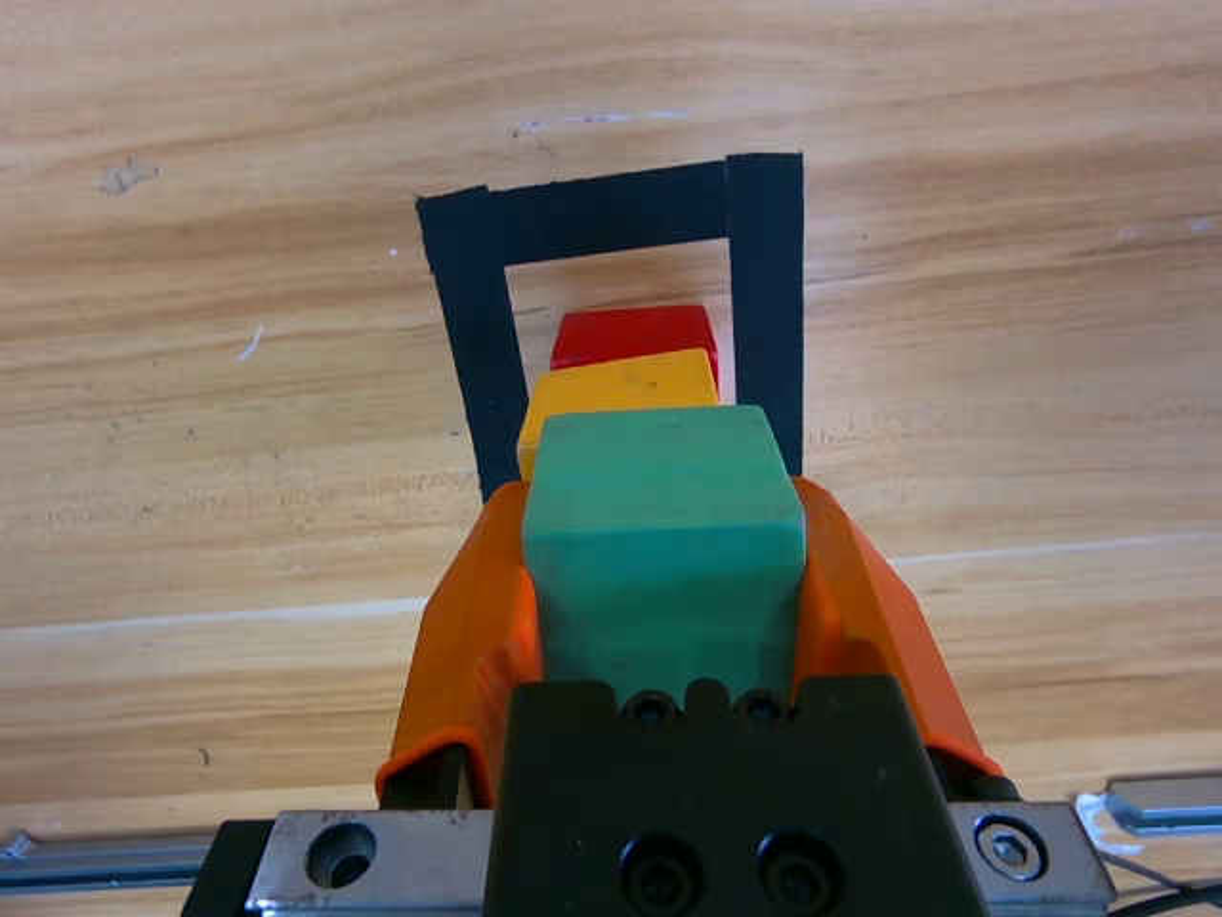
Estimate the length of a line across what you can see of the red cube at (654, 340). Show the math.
True size: about 4.3 cm
Edge pixels: (560, 330), (717, 348)
Size in pixels = sqrt((717 - 560)^2 + (348 - 330)^2) = 158 px
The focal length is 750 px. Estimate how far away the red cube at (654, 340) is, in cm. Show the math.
Depth = focal length * true size / size in pixels = 750 * 4.3 / 158 = 20.4 cm
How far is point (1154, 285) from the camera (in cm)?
20.6
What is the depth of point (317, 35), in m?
0.184
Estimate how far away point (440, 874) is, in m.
0.070
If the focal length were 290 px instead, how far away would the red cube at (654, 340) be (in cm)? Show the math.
Depth = focal length * true size / size in pixels = 290 * 4.3 / 158 = 7.9 cm
